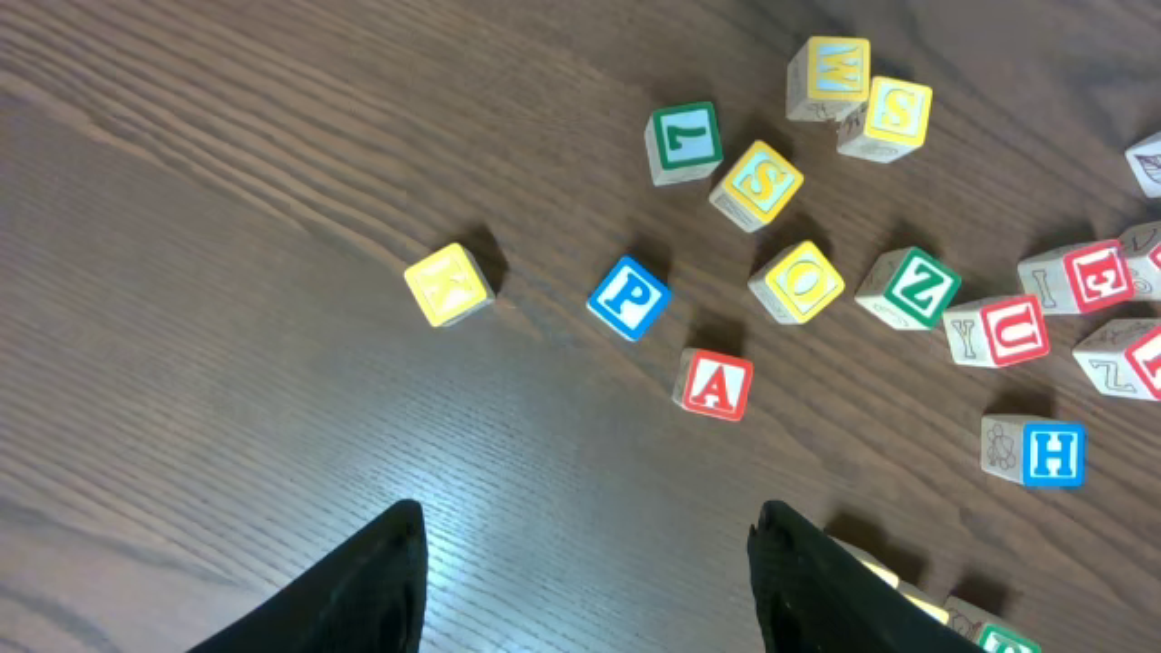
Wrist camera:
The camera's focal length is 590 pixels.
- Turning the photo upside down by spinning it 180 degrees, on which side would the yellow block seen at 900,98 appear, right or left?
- Left
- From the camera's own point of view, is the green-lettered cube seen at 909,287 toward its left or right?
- Right
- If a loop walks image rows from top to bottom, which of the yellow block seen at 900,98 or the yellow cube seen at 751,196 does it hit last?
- The yellow cube
